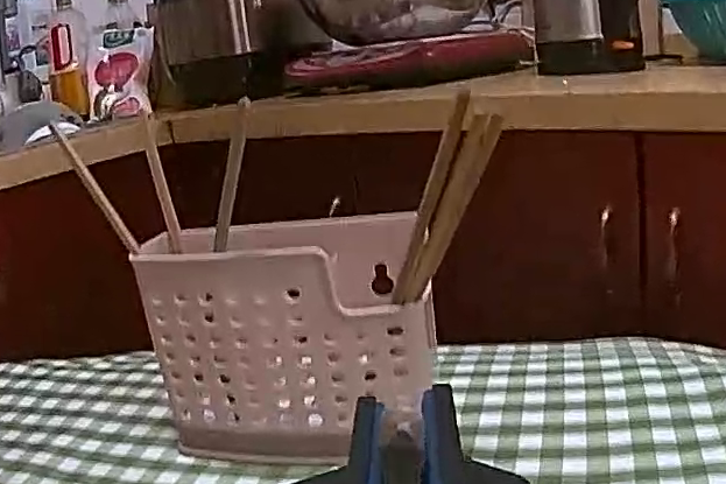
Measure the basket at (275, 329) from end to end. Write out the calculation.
Real size: about 15.4 cm
Opposite edges: (277, 223), (295, 459)
Size in pixels = sqrt((295 - 277)^2 + (459 - 223)^2) = 237 px
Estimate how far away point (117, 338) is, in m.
1.01
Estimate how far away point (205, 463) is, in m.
0.45
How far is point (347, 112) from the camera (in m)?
0.86
